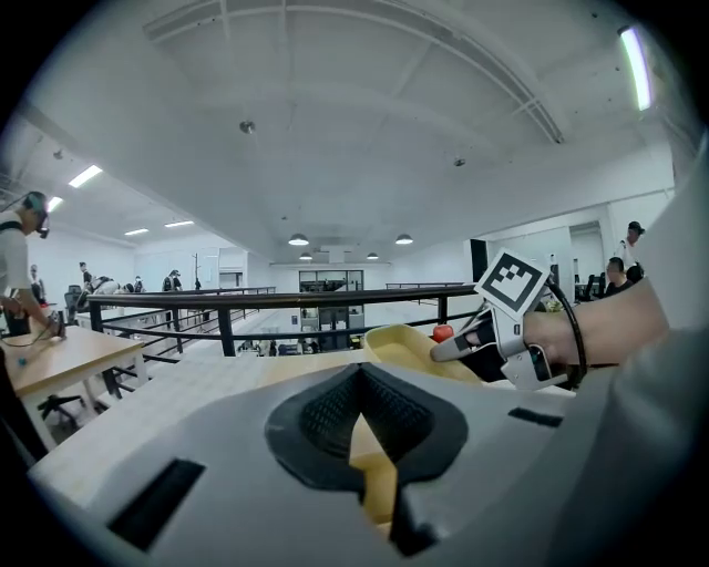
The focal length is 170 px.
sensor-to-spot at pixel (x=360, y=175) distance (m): 3.49
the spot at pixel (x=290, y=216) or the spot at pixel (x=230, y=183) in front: spot at pixel (x=230, y=183)
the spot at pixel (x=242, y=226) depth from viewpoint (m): 3.48
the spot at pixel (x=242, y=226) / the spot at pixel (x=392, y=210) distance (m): 4.24
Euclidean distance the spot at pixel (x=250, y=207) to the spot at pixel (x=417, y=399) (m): 4.70
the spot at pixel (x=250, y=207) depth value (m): 3.50
